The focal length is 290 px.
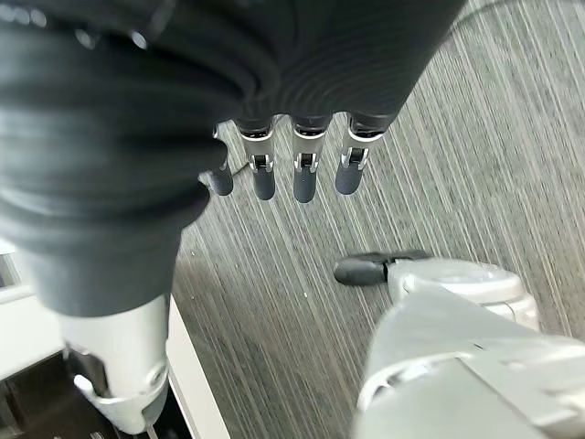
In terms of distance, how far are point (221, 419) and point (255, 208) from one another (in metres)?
0.543

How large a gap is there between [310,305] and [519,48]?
0.652 meters

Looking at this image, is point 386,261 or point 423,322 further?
point 386,261

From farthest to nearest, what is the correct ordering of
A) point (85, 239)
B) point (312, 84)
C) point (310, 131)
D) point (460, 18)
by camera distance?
point (460, 18) → point (310, 131) → point (312, 84) → point (85, 239)

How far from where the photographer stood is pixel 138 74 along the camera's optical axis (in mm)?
42

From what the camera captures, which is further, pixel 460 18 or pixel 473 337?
pixel 460 18

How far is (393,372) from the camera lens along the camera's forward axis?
0.166m

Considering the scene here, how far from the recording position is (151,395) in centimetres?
8.0

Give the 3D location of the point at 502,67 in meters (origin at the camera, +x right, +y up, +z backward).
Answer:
(0.417, 0.312, -0.532)

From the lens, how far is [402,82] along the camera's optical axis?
7.7 cm

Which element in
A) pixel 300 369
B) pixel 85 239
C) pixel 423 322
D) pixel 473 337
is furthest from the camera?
pixel 300 369

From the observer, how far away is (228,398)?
0.787 meters

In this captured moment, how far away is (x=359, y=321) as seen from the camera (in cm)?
66.8

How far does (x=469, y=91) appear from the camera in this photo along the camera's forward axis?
1.804ft

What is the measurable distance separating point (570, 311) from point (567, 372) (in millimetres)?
625

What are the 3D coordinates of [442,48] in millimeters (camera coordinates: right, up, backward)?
(316, 356, -551)

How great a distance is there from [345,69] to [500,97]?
658 mm

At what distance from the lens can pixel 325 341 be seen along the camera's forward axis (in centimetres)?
69.5

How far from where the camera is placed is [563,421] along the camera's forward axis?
0.347 ft

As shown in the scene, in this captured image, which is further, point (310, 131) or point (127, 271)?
point (310, 131)

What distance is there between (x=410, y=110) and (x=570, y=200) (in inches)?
13.47

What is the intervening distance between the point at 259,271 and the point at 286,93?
648 millimetres

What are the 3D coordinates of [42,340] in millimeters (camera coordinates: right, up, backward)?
(-355, -159, -435)
